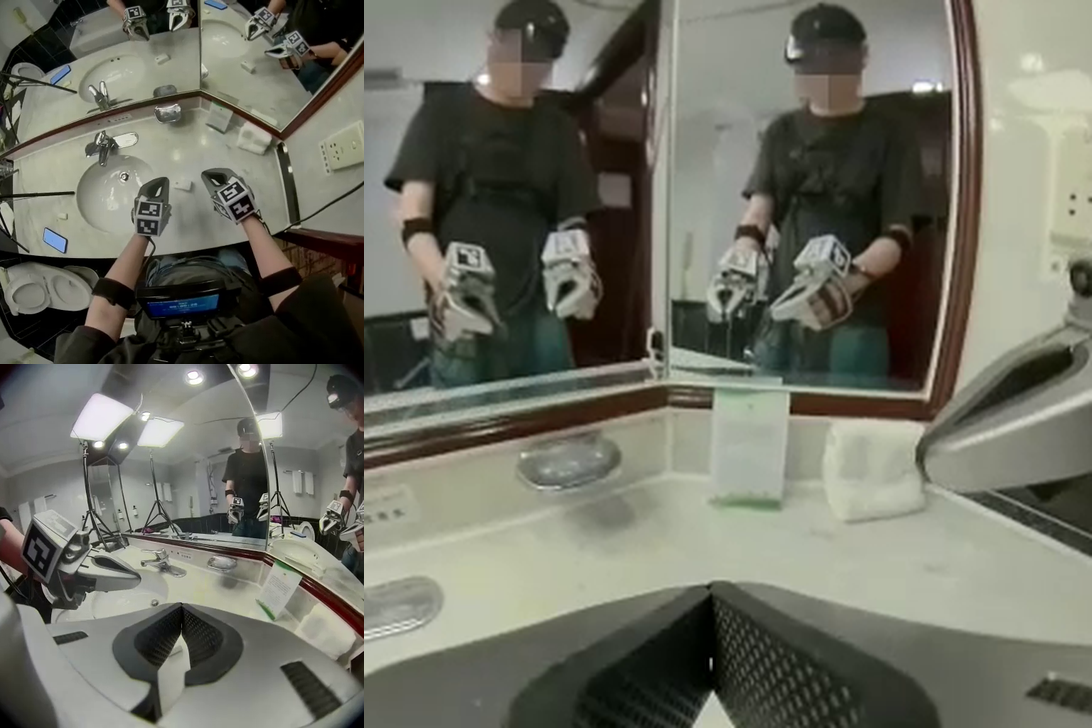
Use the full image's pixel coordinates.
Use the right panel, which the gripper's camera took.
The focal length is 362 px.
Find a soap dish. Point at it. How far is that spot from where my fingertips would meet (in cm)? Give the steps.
Where the fingertips would meet: at (728, 570), depth ≈ 11.0 cm
Soap dish: at (570, 468), depth ≈ 36.2 cm
Ahead = object depth − fingertip depth = 36.2 − 11.0 = 25.2 cm
Right of the fingertips ≈ -14.5 cm
Down from the fingertips ≈ 1.5 cm
Total distance = √(ahead² + right² + down²) = √(25.2² + (-14.5)² + 1.5²) = 29.1 cm
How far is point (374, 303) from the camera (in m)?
1.676
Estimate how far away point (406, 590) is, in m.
0.268
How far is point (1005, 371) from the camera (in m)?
0.158
